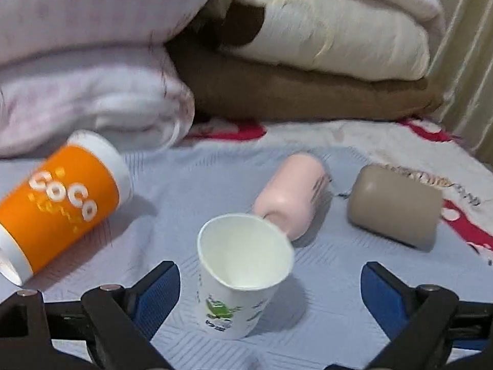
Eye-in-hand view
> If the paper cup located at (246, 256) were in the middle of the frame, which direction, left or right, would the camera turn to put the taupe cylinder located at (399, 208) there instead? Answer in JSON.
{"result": "right"}
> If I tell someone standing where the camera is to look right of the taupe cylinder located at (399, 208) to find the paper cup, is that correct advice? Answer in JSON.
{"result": "no"}
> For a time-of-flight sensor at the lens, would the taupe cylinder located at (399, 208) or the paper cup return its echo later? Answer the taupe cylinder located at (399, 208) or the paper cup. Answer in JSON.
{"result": "the taupe cylinder"}
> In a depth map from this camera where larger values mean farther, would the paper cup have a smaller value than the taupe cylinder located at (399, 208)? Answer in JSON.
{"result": "yes"}
